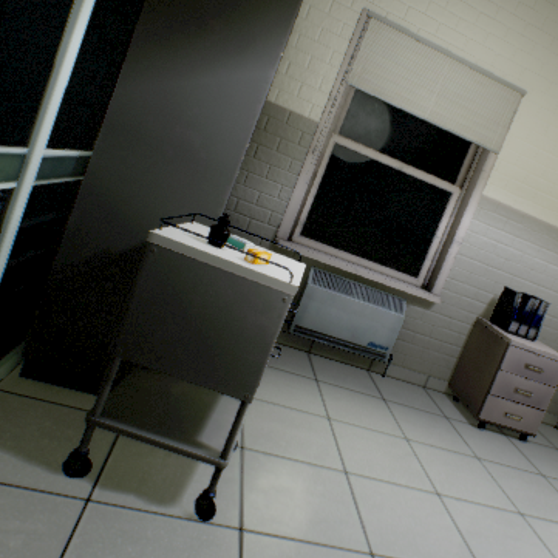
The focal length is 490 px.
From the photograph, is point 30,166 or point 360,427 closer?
point 30,166

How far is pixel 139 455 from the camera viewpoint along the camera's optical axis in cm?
203

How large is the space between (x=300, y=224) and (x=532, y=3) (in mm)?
2378

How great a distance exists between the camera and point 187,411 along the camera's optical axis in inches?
77.2

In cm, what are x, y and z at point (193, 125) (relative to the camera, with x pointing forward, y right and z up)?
(207, -33, 63)

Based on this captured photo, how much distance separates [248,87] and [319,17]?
1.61 m

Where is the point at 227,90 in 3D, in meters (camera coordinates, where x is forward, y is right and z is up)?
(2.04, -0.20, 0.78)

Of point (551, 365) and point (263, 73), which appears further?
point (551, 365)

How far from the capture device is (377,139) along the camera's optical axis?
363 centimetres

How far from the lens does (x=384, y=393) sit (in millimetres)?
3504

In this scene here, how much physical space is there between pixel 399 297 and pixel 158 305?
2451 mm

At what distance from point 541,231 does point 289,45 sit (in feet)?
7.88

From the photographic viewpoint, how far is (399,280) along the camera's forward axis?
3825mm

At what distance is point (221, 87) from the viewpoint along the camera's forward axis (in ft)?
6.67

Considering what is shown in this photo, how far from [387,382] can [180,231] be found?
2477 mm

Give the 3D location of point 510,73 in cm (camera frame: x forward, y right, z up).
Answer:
(339, 174, 155)

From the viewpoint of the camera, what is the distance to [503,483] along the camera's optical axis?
2.76 metres

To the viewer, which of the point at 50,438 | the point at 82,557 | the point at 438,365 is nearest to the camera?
the point at 82,557

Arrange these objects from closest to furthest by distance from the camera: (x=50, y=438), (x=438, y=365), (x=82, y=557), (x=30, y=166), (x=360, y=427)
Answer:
(x=82, y=557), (x=30, y=166), (x=50, y=438), (x=360, y=427), (x=438, y=365)

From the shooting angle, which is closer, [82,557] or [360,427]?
[82,557]

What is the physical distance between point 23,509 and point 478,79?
11.4ft

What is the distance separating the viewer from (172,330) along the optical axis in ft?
5.47

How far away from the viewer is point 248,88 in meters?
2.04
